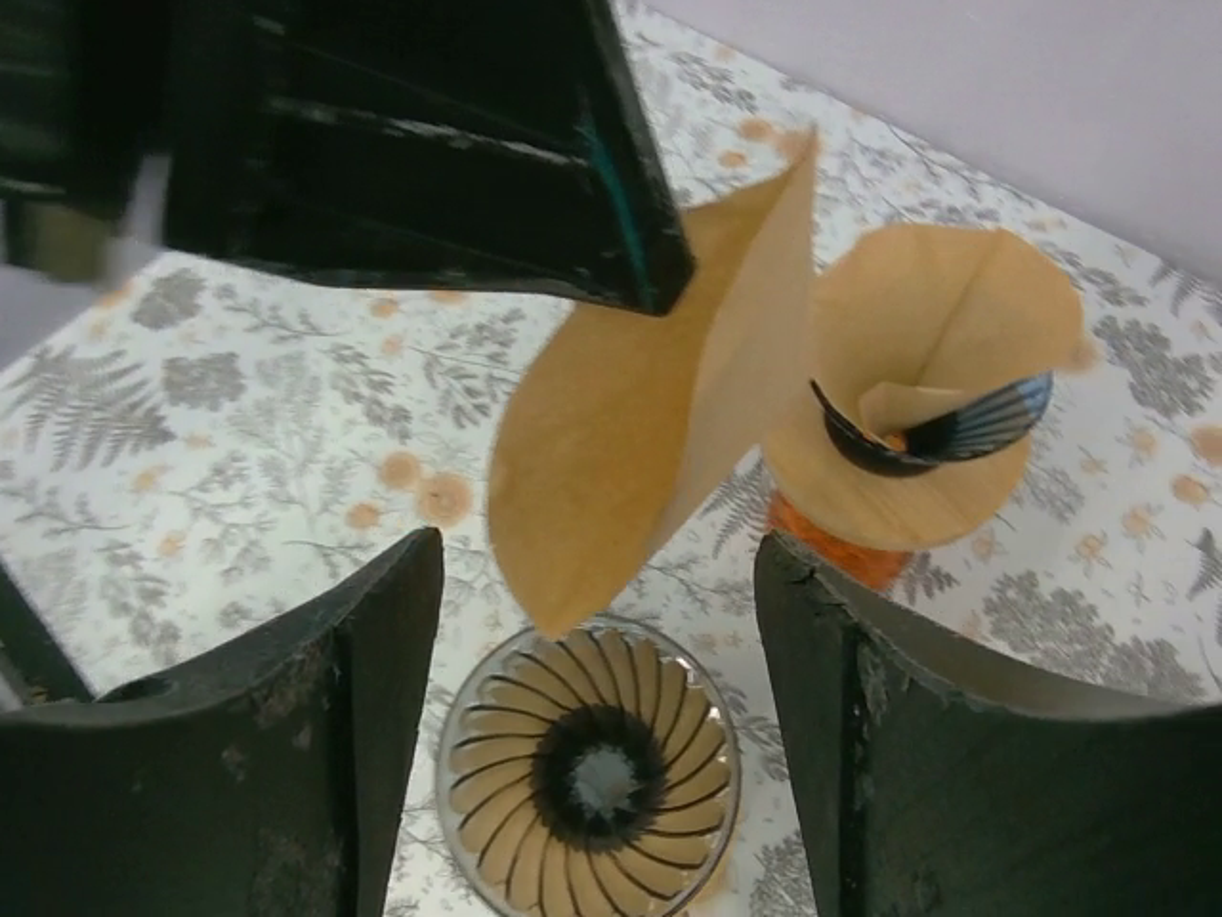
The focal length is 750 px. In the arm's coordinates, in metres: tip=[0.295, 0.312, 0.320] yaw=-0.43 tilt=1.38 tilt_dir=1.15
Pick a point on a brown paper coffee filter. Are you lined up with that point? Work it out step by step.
Brown paper coffee filter: at (634, 411)
Where the gripper would land if lowered straight down: (599, 557)
Error right in the picture ~ 0.008 m
Error up in the picture ~ 0.023 m
Picture right, in the arm's axes = (cos(yaw), sin(yaw)) = (cos(-0.43), sin(-0.43)) = (0.909, -0.417)
Picture up, in the arm's axes = (-sin(yaw), cos(yaw)) = (0.417, 0.909)
Move = error right * picture right + error up * picture up = 0.008 * (0.909, -0.417) + 0.023 * (0.417, 0.909) = (0.017, 0.018) m
Target = tip + move = (0.295, 0.312) + (0.017, 0.018) = (0.312, 0.330) m
Length of the move = sqrt(0.017**2 + 0.018**2) = 0.025 m
Lined up (within 0.02 m)? 0.025 >= 0.02, so no
